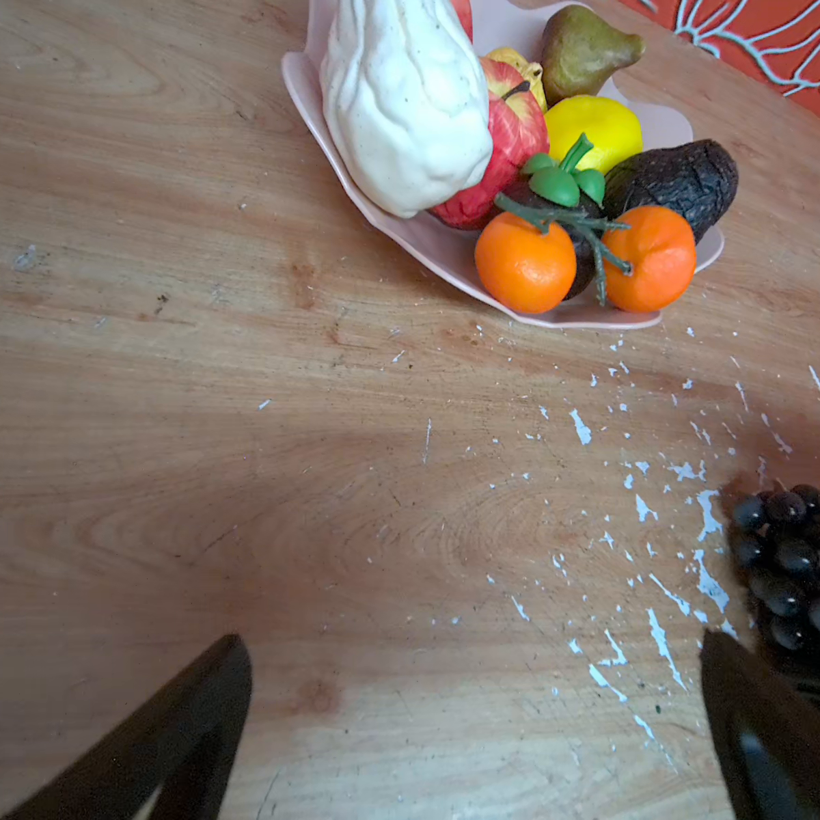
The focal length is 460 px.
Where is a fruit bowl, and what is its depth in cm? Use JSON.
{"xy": [573, 314], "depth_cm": 22.3}
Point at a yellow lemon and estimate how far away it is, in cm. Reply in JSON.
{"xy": [596, 117], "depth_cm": 25.8}
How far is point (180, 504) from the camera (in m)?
0.173
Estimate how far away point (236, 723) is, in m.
0.092
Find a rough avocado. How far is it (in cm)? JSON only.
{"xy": [687, 178], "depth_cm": 22.4}
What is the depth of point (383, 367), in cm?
22.7
